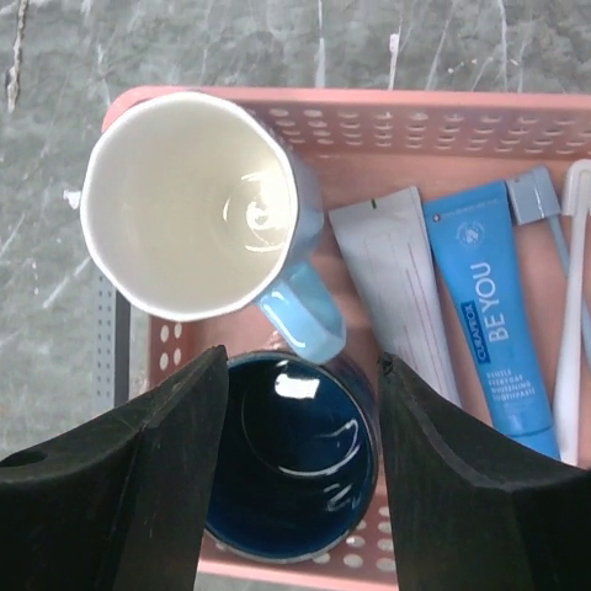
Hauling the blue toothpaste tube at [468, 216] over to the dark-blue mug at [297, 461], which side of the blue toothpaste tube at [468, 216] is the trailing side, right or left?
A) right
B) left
A)
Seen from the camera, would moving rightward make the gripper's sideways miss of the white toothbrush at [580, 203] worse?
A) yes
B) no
B)
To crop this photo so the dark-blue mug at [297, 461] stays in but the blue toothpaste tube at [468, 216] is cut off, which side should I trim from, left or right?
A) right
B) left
A)
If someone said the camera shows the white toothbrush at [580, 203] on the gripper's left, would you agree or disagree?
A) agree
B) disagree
B)
